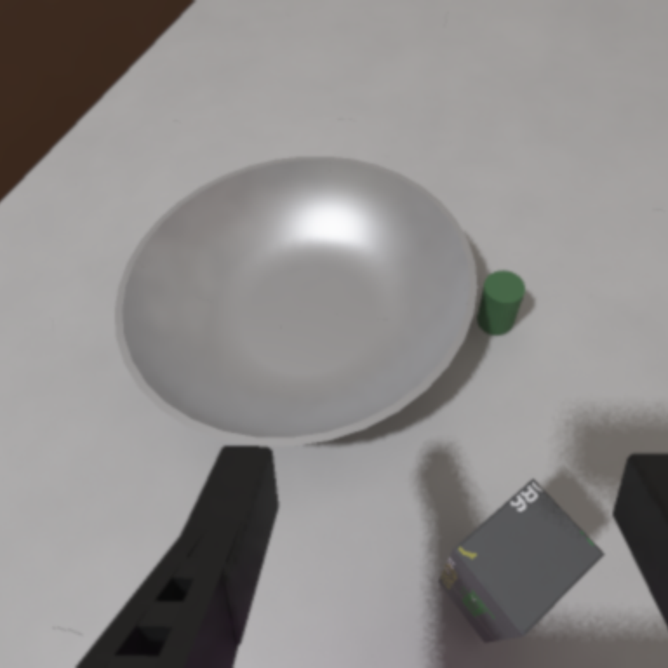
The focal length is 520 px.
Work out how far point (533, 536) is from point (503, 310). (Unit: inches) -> 4 inches
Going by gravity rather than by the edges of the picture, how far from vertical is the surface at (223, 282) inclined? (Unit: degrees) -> 61 degrees
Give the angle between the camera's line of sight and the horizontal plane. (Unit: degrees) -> 57 degrees
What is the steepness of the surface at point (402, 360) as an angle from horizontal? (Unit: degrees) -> 36 degrees
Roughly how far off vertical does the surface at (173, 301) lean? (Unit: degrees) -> 45 degrees
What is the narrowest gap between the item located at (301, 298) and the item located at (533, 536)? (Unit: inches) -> 2 inches
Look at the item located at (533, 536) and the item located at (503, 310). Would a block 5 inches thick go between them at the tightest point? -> No
